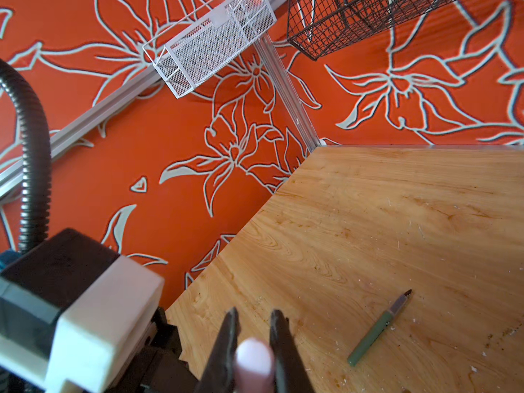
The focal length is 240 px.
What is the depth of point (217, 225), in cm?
69.9
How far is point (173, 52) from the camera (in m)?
0.439
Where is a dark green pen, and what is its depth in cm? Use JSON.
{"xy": [371, 336], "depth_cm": 31.1}
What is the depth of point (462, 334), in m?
0.269
